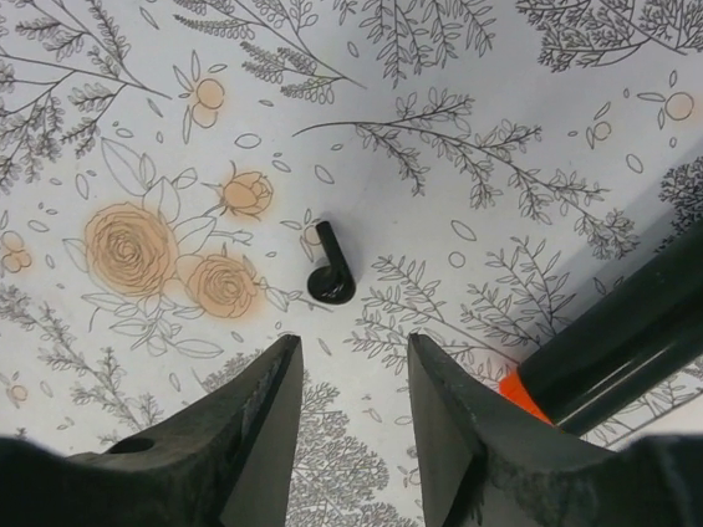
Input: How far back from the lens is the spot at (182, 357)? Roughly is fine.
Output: I'd say 23 centimetres.
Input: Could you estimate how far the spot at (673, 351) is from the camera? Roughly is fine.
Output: Maybe 17 centimetres.
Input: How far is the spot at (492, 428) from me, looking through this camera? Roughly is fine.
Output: The camera is 8 centimetres from the spot at (492, 428).
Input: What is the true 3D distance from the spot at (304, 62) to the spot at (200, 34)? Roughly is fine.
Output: I get 4 centimetres.
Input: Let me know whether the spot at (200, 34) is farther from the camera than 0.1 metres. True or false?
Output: True.
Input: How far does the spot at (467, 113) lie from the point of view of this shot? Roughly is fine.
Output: Close to 19 centimetres.
